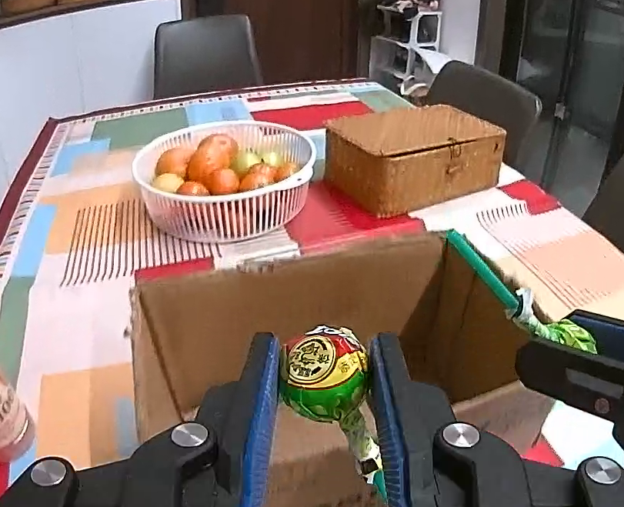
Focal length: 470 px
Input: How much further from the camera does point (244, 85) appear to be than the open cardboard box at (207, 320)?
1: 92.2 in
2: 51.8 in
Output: 2
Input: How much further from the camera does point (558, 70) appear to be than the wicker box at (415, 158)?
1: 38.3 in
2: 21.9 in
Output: 1
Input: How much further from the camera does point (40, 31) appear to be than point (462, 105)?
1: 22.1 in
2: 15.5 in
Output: 1
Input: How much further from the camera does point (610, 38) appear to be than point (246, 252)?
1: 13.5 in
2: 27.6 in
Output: 2
